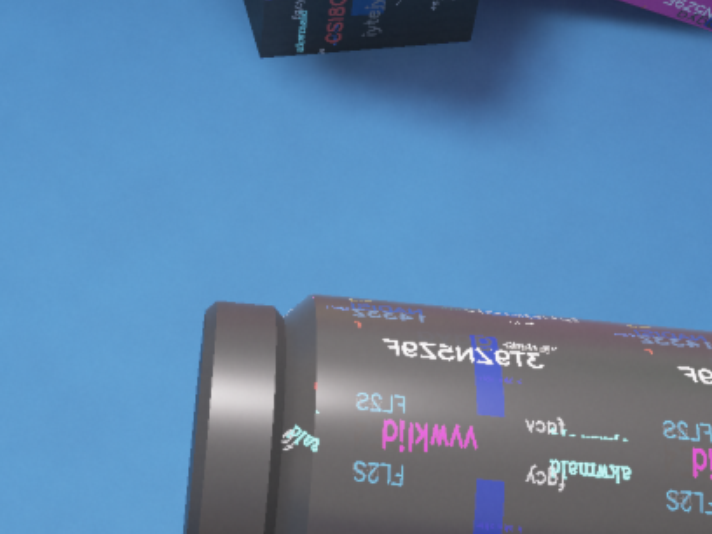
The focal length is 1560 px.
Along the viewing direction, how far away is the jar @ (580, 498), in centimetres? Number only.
26.9
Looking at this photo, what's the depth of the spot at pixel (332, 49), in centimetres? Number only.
57.7
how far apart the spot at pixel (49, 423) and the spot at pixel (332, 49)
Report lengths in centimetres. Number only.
19.4
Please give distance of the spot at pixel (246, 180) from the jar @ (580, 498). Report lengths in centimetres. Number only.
28.0
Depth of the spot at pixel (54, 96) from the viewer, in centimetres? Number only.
54.8
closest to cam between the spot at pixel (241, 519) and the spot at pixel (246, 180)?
spot at pixel (241, 519)
